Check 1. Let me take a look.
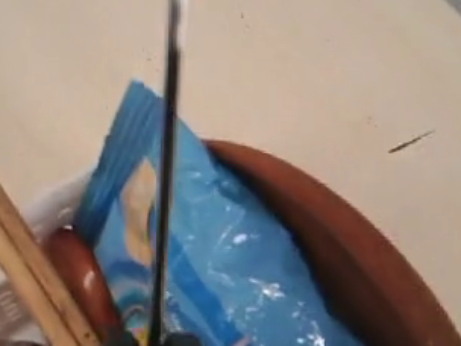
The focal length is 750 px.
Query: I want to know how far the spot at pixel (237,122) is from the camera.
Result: 34.2 cm.
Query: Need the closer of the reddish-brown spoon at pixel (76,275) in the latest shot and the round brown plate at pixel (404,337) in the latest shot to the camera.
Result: The round brown plate.
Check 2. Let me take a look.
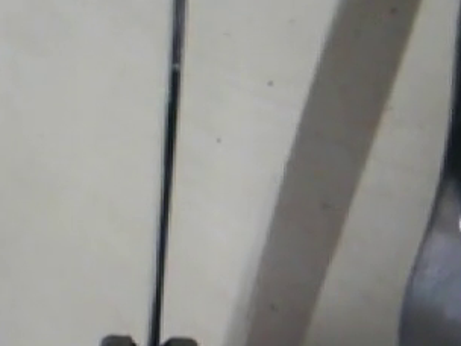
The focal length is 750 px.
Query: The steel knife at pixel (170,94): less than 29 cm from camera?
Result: Yes.
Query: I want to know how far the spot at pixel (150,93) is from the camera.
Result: 13.9 cm.
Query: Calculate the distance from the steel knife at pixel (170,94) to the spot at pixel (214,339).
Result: 4.5 cm.
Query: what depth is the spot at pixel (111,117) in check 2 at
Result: 14.7 cm.
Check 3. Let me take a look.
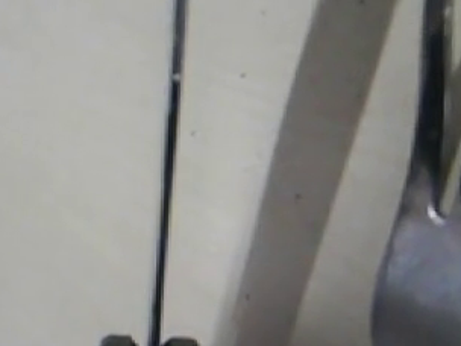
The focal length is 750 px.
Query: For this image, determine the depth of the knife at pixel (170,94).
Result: 13.1 cm.
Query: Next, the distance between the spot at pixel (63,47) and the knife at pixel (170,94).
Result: 3.1 cm.
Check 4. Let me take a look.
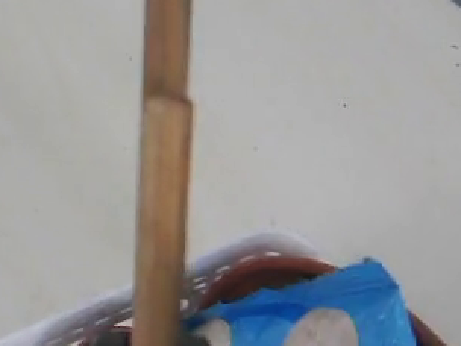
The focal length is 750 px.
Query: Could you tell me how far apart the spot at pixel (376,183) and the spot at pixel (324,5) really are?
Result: 10.6 cm.
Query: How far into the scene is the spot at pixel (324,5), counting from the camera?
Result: 41.6 cm.
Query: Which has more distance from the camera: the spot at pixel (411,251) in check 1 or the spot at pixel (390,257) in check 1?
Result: The spot at pixel (411,251) in check 1.
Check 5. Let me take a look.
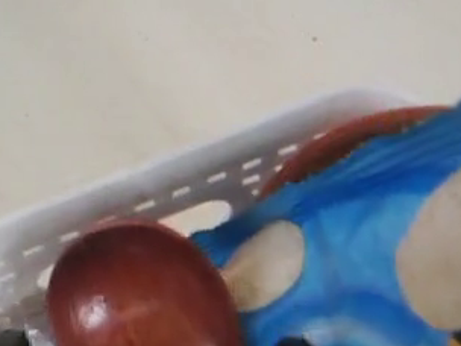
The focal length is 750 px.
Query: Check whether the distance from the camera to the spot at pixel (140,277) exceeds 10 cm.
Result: Yes.
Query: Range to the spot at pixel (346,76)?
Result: 28.7 cm.
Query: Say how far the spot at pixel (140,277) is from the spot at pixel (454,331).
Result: 6.6 cm.
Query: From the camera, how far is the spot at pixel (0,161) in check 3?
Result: 16.7 cm.
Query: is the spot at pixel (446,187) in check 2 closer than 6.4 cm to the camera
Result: No.
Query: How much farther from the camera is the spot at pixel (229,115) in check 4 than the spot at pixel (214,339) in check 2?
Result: 25.1 cm.
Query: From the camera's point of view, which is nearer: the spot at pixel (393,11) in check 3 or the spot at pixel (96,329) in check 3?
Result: The spot at pixel (393,11) in check 3.
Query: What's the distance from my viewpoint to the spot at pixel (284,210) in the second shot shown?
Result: 12.1 cm.
